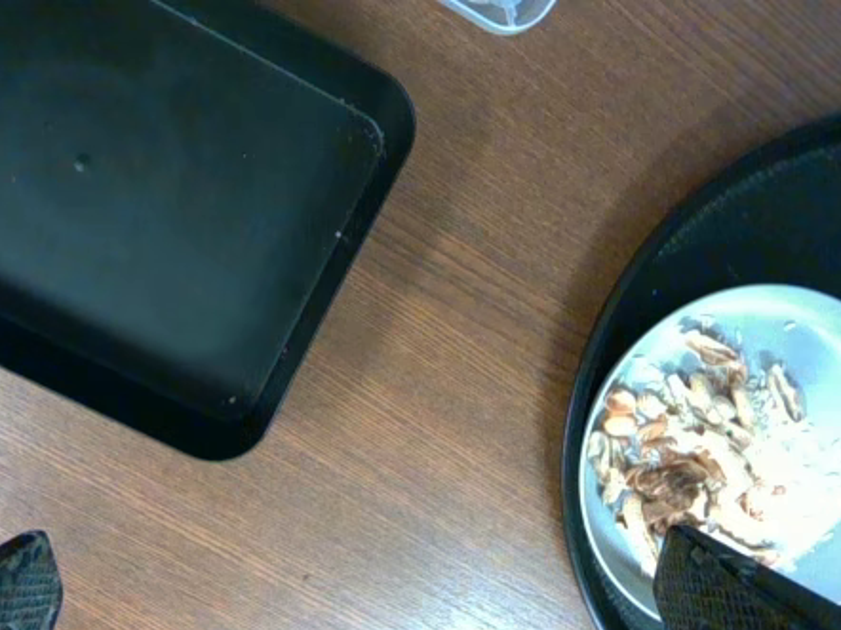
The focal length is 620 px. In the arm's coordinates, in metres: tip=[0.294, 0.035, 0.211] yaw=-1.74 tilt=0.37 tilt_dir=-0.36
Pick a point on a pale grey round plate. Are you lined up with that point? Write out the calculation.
Pale grey round plate: pixel (794, 326)
Spot straight below the gripper: (329, 369)
Offset right in the picture ≈ 0.244 m
Offset up in the picture ≈ 0.025 m
Picture right, in the arm's axes = (cos(yaw), sin(yaw)) = (cos(-1.74), sin(-1.74)) = (-0.168, -0.986)
Picture up, in the arm's axes = (-sin(yaw), cos(yaw)) = (0.986, -0.168)
Move = offset right × picture right + offset up × picture up = 0.244 × (-0.168, -0.986) + 0.025 × (0.986, -0.168) = (-0.016, -0.245) m
Goal = tip + move = (0.294, 0.035) + (-0.016, -0.245) = (0.278, -0.210) m
Distance to move = √((-0.016)² + (-0.245)²) = 0.246 m
Lined up (within 0.02 m)? 0.246 ≥ 0.02, so no
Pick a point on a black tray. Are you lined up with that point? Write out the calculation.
Black tray: pixel (832, 216)
Spot straight below the gripper: (329, 369)
Offset right in the picture ≈ 0.266 m
Offset up in the picture ≈ 0.084 m
Picture right, in the arm's axes = (cos(yaw), sin(yaw)) = (cos(-1.74), sin(-1.74)) = (-0.168, -0.986)
Picture up, in the arm's axes = (-sin(yaw), cos(yaw)) = (0.986, -0.168)
Move = offset right × picture right + offset up × picture up = 0.266 × (-0.168, -0.986) + 0.084 × (0.986, -0.168) = (0.038, -0.276) m
Goal = tip + move = (0.294, 0.035) + (0.038, -0.276) = (0.332, -0.241) m
Distance to move = √(0.038² + (-0.276)²) = 0.279 m
Lined up (within 0.02 m)? 0.279 ≥ 0.02, so no
